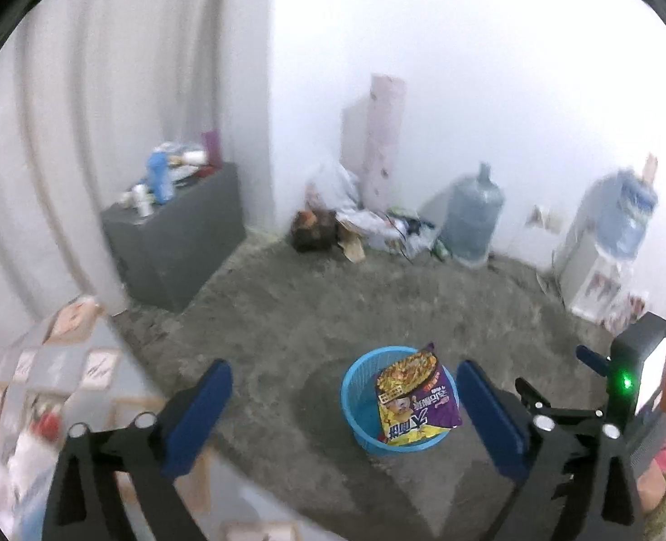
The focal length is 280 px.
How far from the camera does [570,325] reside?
0.929 m

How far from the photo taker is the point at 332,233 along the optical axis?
1195 mm

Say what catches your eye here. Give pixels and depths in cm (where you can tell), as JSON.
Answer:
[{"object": "patterned cloth", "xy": [46, 381]}, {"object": "round blue basket", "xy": [354, 404]}, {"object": "dark grey cabinet", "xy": [174, 241], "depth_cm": 82.8}, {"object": "water jug", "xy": [471, 218]}, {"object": "water dispenser", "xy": [608, 250]}]

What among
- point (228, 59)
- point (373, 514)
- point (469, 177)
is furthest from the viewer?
point (469, 177)

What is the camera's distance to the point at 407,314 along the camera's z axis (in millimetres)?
981

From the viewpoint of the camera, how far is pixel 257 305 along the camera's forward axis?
984mm

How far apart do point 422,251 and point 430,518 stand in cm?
111.2

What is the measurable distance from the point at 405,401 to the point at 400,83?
47.96 inches

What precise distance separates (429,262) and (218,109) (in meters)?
1.218

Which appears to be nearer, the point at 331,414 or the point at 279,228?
the point at 331,414

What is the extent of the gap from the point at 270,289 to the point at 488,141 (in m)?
1.151

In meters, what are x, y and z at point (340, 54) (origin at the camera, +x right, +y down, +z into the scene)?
(0.029, -1.087, 1.093)

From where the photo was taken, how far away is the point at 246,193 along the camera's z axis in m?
1.232

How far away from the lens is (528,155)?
0.962m

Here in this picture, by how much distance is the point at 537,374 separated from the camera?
755 millimetres

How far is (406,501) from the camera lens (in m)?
0.490

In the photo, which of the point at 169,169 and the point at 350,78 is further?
the point at 350,78

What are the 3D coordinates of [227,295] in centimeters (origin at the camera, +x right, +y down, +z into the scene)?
(-40.2, 9.3, 101.3)
